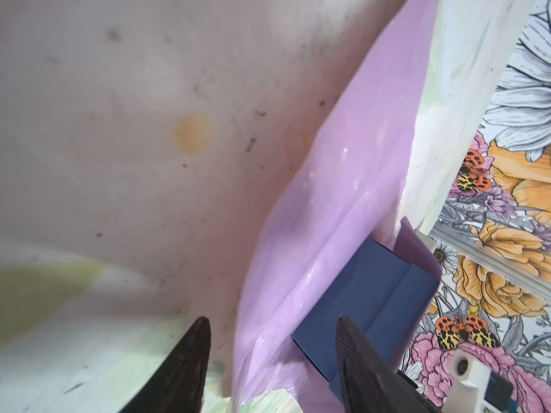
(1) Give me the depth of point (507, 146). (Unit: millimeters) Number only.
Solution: 502
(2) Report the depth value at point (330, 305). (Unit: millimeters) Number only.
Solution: 227
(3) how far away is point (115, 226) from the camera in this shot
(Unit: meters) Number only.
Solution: 0.067
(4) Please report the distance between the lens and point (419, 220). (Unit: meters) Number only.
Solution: 0.498
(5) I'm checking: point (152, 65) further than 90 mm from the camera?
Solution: Nope
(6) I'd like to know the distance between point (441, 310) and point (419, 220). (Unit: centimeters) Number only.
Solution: 46.0
